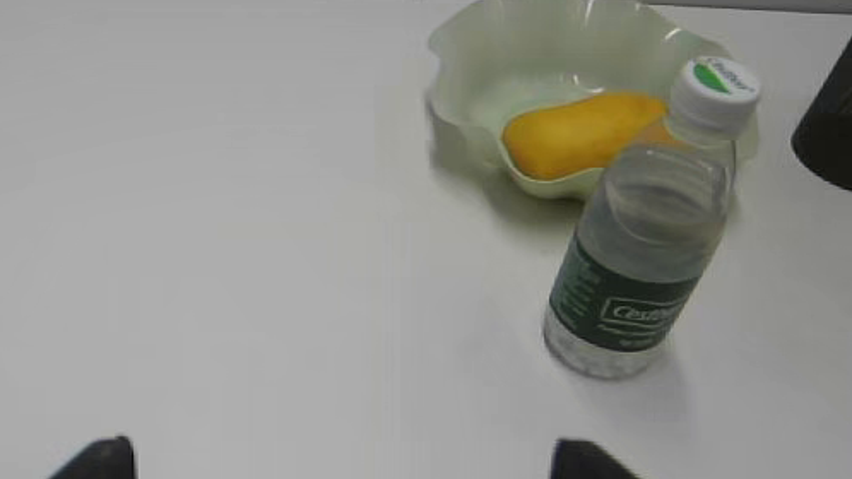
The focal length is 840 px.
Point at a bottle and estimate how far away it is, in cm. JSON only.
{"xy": [649, 231], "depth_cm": 36.7}
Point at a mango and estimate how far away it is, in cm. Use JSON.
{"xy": [553, 142], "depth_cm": 50.5}
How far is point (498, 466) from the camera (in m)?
0.40
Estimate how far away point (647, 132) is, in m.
0.36
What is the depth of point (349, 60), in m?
0.63
